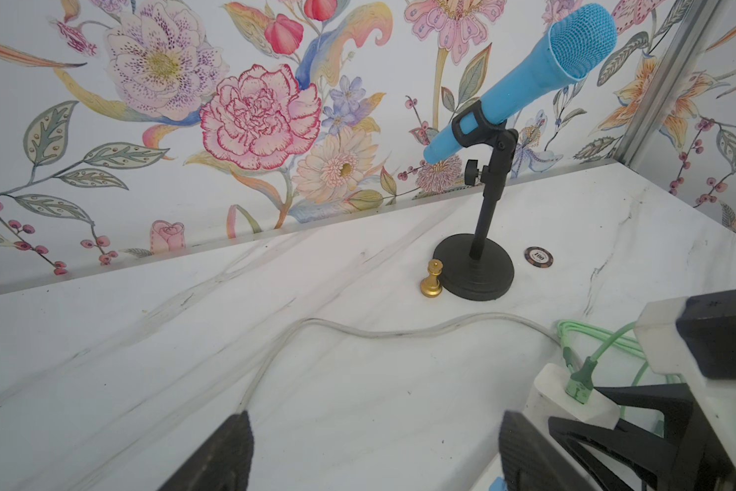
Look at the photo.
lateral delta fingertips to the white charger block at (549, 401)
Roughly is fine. right by 13 centimetres
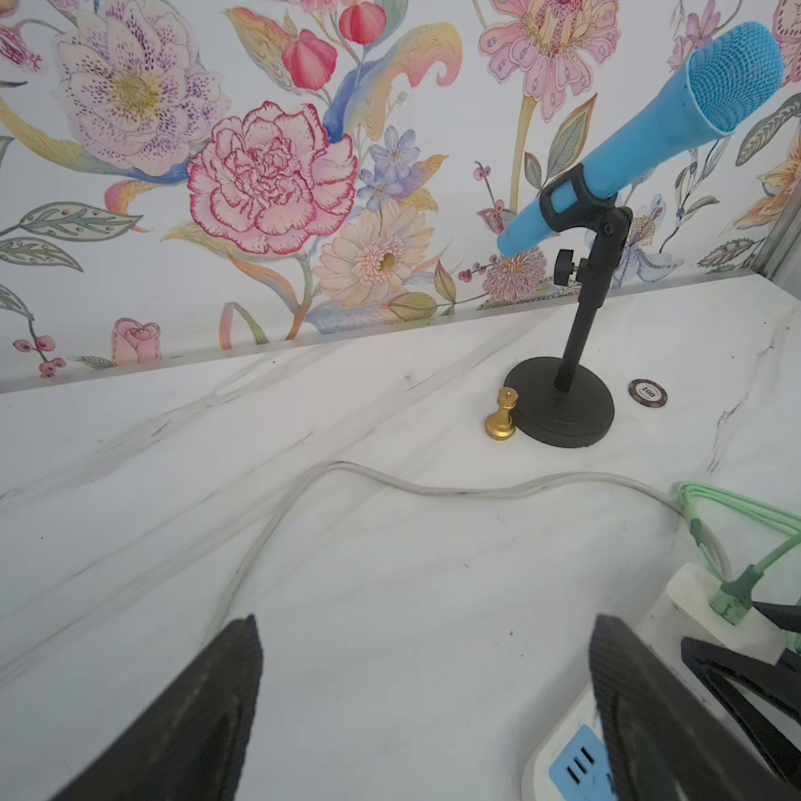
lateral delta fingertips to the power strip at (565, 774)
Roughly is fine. right by 7 centimetres
